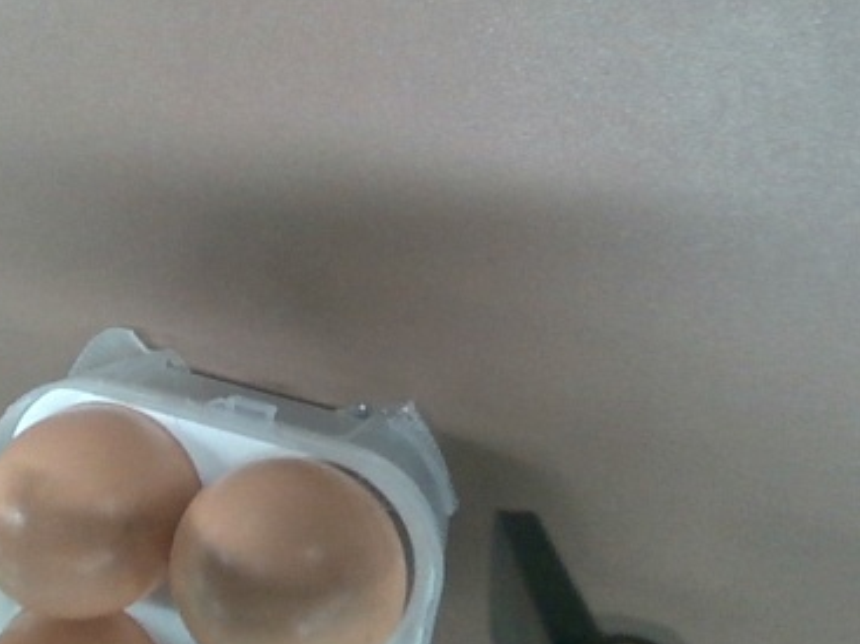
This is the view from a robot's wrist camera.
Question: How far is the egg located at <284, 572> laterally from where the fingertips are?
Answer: 7 mm to the right.

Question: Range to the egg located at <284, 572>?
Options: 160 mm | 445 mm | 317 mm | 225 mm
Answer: 160 mm

